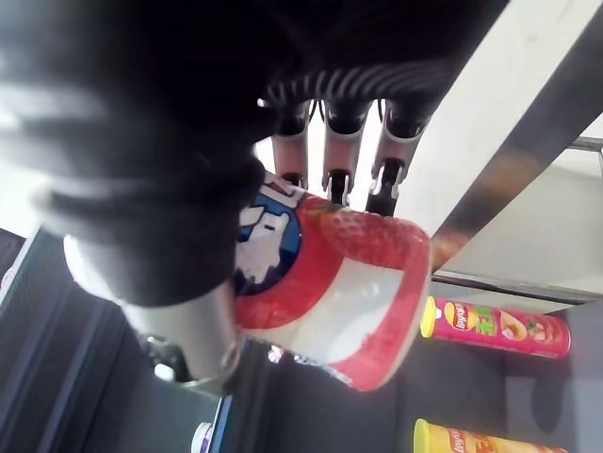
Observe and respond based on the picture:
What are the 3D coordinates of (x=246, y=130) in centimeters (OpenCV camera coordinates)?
(-0.9, -2.0, 5.5)

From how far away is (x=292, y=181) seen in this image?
0.155m

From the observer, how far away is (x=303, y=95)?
0.080m

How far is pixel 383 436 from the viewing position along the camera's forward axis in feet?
2.055

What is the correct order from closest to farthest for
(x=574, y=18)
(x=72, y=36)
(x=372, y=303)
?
1. (x=72, y=36)
2. (x=372, y=303)
3. (x=574, y=18)

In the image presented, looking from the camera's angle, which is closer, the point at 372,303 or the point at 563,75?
the point at 372,303

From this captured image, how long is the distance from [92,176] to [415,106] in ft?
0.297

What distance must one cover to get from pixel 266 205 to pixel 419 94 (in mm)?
57

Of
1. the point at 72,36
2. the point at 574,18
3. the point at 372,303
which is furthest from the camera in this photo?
the point at 574,18

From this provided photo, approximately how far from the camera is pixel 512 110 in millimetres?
202

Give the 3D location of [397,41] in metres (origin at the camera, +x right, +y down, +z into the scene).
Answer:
(0.023, -0.043, 0.063)

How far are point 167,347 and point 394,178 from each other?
115 mm

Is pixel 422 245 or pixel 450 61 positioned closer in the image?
pixel 450 61

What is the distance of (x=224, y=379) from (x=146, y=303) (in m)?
0.036

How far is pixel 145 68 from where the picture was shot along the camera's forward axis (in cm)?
4.0

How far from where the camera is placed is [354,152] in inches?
5.42

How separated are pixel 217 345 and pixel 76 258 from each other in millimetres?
39

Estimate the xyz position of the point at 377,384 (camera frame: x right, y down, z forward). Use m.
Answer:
(0.026, 0.047, 0.090)

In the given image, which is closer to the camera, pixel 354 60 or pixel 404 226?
pixel 354 60

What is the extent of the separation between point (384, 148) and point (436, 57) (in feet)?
0.194

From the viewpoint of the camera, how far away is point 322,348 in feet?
0.295

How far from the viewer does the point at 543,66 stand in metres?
0.167

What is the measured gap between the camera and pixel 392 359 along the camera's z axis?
0.087m
